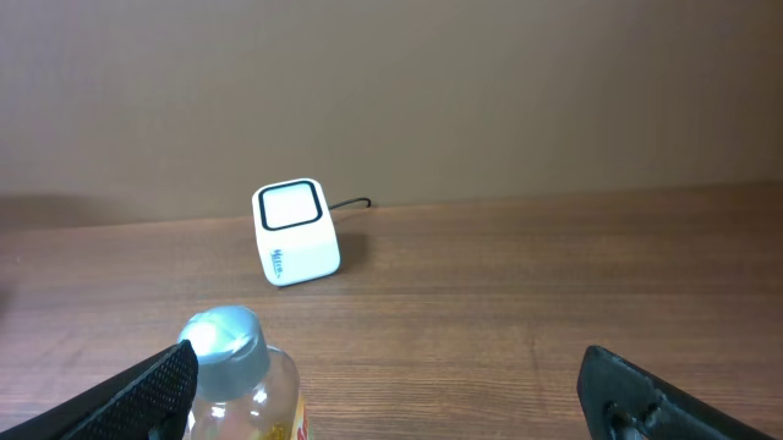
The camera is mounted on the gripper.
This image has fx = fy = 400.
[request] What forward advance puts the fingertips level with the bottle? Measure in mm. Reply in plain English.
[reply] Approx. 35 millimetres.
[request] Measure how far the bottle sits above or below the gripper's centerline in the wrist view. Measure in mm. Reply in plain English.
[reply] 58 millimetres down in the tool frame.
